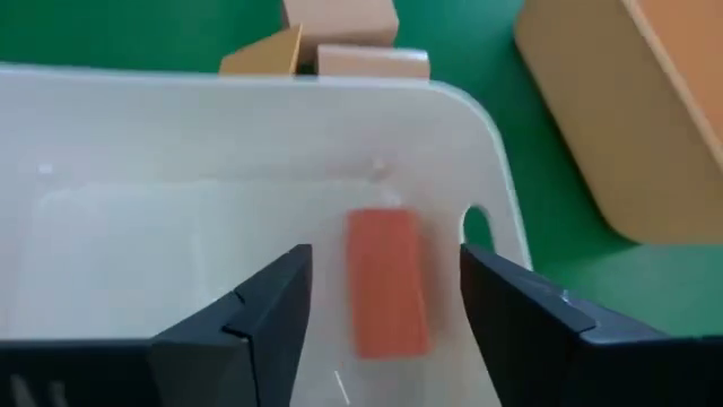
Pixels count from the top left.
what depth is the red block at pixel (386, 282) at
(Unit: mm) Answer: approx. 153mm
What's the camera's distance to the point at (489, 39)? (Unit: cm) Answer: approx. 24.9cm
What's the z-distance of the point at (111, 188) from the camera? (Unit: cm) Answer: approx. 16.8cm
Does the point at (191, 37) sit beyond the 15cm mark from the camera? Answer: yes
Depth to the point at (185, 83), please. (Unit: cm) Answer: approx. 11.5cm
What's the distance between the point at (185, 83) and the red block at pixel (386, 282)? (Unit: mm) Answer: approx. 104mm
